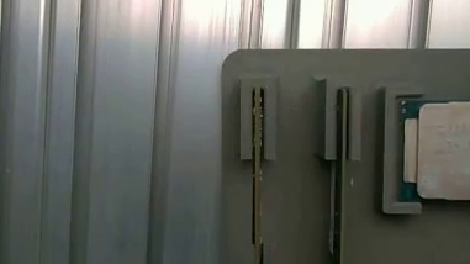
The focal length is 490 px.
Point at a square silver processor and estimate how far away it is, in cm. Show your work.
Pixel: (459, 157)
Edge pixels: (460, 103), (460, 200)
Size in pixels = 200 - 103 = 97 px
True size ≈ 4.4 cm
Depth = focal length * true size / size in pixels = 490 * 4.4 / 97 = 22.2 cm
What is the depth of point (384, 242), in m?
0.231
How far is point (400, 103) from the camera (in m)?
0.218
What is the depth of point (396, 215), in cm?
23.0
